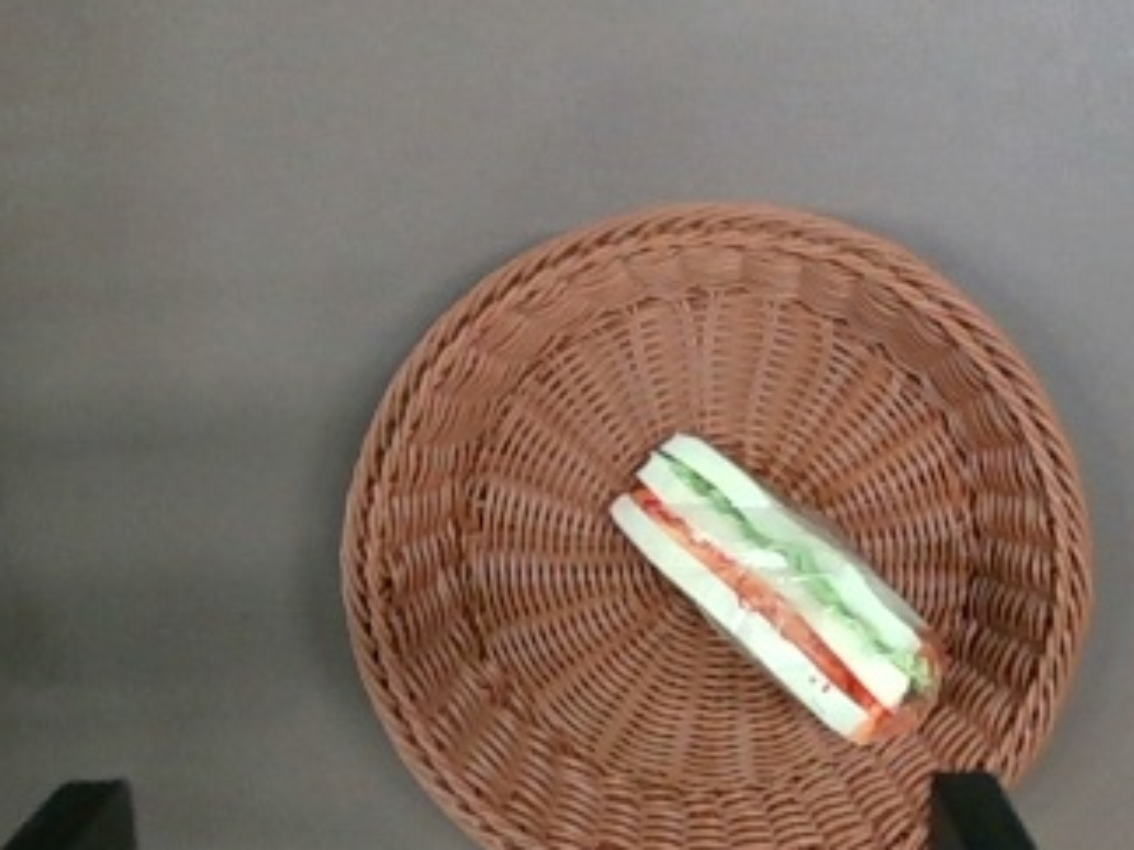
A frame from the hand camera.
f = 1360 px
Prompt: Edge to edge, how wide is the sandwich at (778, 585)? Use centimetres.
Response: Maybe 5.3 cm.

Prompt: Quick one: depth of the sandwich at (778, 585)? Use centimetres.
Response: Roughly 49.5 cm from the viewpoint.

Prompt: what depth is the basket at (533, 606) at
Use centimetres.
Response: It's roughly 57.8 cm from the lens.

